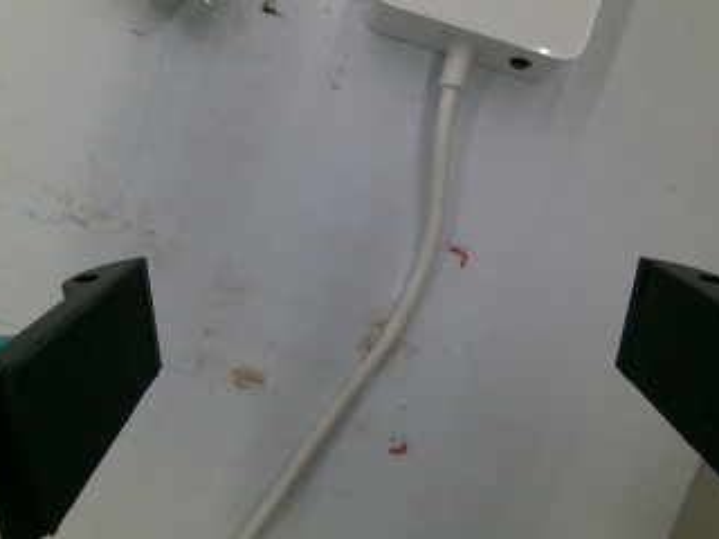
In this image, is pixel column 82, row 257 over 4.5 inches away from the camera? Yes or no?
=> yes
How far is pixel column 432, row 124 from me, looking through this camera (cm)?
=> 21.5 centimeters
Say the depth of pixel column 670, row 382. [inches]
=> 3.5 inches
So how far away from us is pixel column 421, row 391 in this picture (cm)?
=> 22.7 centimeters
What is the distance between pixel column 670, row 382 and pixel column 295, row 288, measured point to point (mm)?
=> 156 millimeters
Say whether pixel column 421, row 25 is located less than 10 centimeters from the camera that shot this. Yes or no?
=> no
